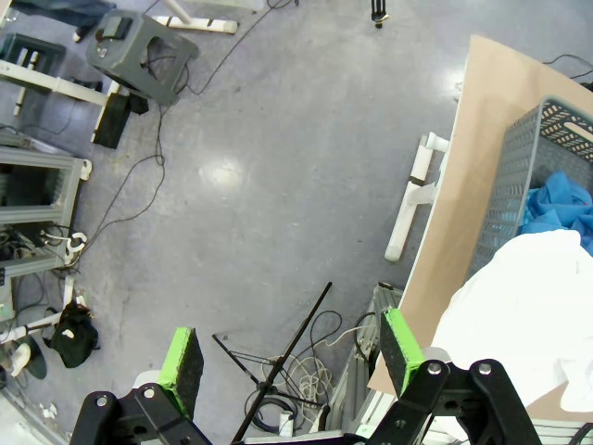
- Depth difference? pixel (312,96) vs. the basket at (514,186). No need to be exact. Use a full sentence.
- Taking the basket at (514,186) as the reference, pixel (312,96) is farther away by 1.0 m.
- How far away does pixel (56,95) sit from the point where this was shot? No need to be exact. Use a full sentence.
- The distance from the camera to pixel (56,95) is 1.6 m.
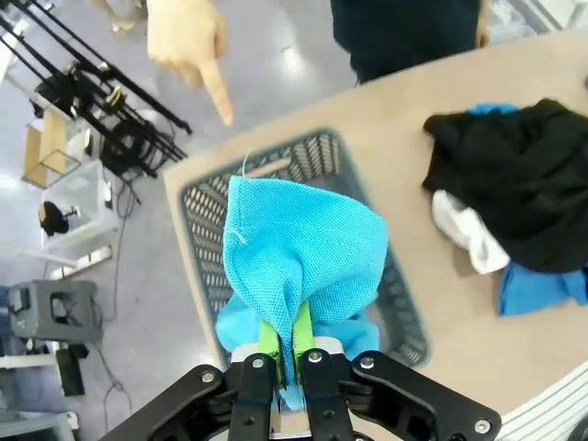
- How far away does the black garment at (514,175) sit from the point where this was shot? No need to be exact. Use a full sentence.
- The distance from the camera to the black garment at (514,175) is 0.4 m.
